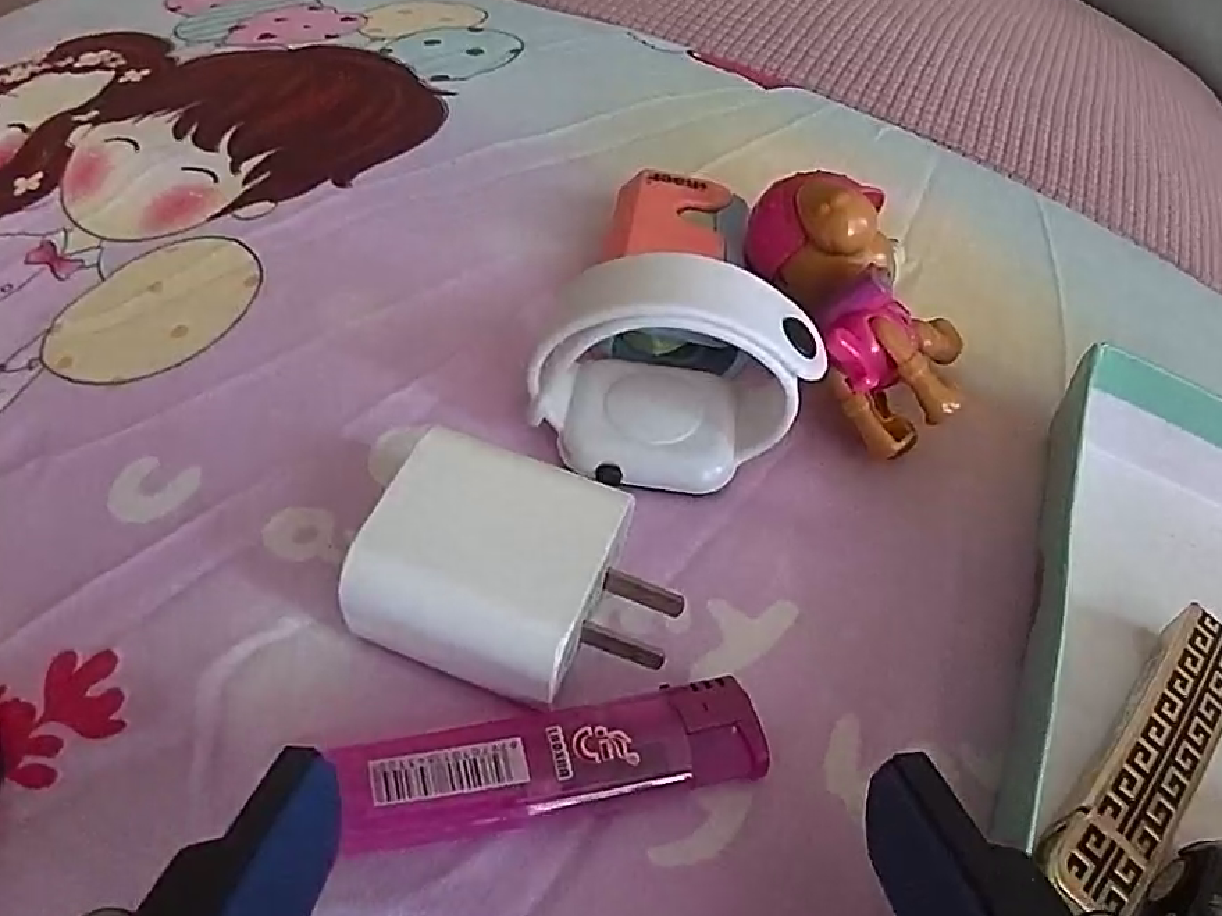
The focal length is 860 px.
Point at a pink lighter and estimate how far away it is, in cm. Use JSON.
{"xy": [548, 766], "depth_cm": 13.8}
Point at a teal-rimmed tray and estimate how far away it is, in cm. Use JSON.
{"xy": [1055, 565], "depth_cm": 14.9}
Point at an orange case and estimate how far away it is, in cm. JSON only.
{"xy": [673, 217], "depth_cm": 21.8}
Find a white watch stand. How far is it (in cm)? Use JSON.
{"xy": [673, 384], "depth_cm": 19.1}
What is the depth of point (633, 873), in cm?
13.6
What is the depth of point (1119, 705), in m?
0.154
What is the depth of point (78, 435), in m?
0.182
